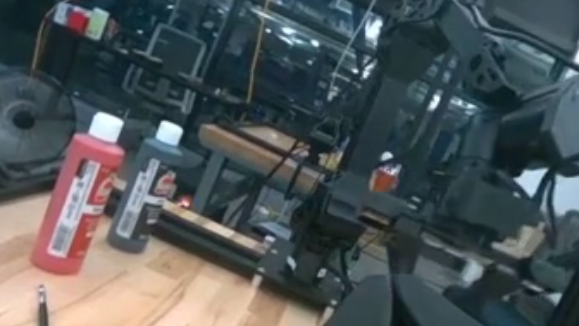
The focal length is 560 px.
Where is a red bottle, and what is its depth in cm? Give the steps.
Location: (93, 156)
Endpoints: (50, 272), (109, 116)
Size in pixels = sqrt((109 - 50)**2 + (272 - 116)**2) = 167 px
Physical size ~ 16.7 cm
Distance from the camera = focal length * physical size / size in pixels = 560 * 16.7 / 167 = 56.0 cm
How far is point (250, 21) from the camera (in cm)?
417.9
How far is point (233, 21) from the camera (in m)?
4.17
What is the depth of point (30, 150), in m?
3.16
